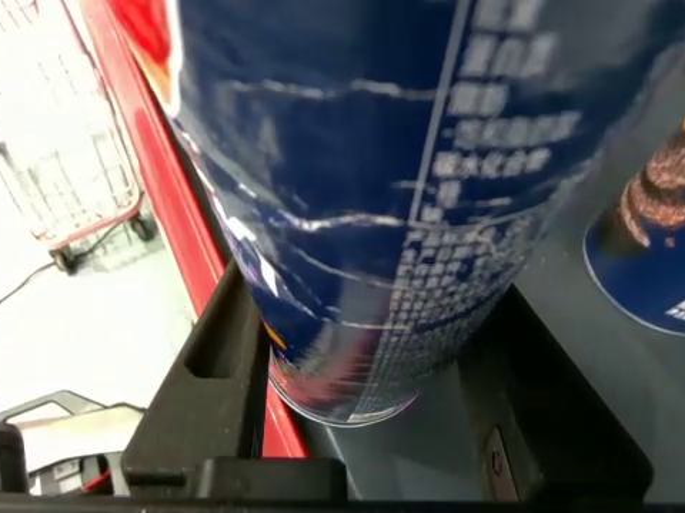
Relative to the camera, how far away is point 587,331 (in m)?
0.196

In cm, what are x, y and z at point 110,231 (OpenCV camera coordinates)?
(-57.5, -6.2, 112.0)

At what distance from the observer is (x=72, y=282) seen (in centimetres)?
106.0

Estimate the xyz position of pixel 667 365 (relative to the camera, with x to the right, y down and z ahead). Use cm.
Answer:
(12.9, 4.3, 19.1)

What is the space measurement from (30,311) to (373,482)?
1137 mm

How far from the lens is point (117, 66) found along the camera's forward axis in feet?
0.875

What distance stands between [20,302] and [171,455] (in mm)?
1210

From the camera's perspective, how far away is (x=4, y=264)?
1.078 meters

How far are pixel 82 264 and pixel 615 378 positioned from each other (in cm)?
115.5

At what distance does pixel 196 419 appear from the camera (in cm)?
7.6

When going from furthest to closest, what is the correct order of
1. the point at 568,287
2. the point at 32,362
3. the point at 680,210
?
the point at 32,362, the point at 568,287, the point at 680,210

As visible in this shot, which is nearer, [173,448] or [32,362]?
[173,448]

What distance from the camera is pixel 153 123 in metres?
0.241

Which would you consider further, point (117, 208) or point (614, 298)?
point (117, 208)

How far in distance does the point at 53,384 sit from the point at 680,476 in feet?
3.591

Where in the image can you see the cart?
(79, 185)

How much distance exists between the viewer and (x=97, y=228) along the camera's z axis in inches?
41.96

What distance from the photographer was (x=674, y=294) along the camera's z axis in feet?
0.595
